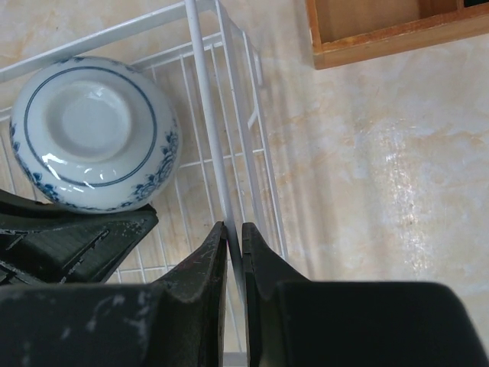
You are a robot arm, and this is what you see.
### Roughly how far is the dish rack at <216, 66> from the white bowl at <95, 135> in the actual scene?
0.140 metres

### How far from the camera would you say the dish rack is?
0.271 metres

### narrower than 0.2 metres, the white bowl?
yes

